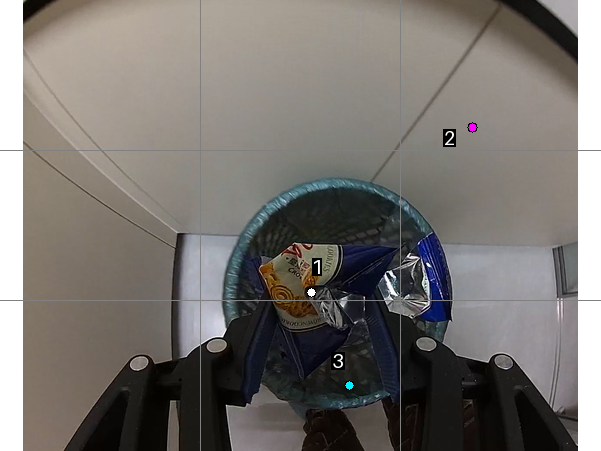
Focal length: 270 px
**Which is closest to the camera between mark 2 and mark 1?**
mark 1

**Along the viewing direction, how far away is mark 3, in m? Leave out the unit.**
0.290

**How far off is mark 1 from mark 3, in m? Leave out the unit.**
0.272

